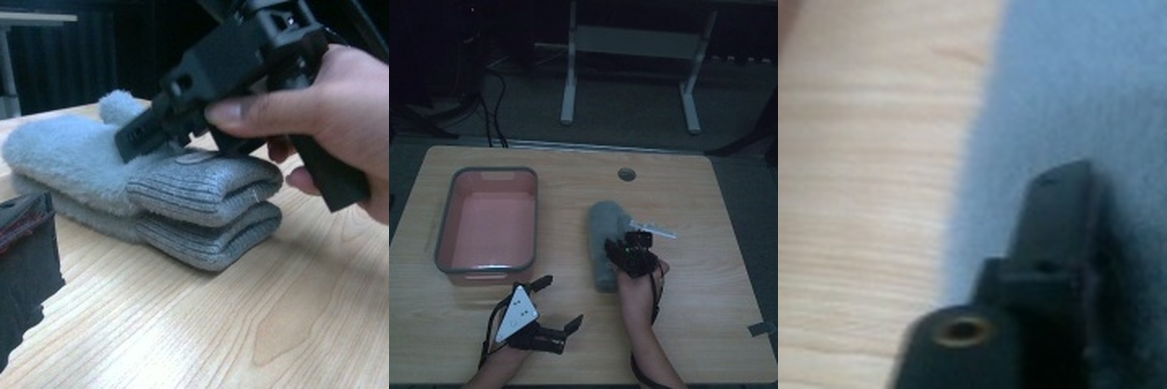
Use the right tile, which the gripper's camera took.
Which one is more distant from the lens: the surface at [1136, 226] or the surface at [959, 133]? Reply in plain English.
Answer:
Measured from the camera, the farther of the surface at [1136, 226] and the surface at [959, 133] is the surface at [959, 133].
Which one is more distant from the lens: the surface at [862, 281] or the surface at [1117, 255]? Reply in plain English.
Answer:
Measured from the camera, the farther of the surface at [862, 281] and the surface at [1117, 255] is the surface at [862, 281].
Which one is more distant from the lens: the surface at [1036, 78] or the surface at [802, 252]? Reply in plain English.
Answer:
Measured from the camera, the farther of the surface at [1036, 78] and the surface at [802, 252] is the surface at [802, 252].
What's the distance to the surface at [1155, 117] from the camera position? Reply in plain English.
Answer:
Relative to the camera, the surface at [1155, 117] sits at a depth of 105 mm.
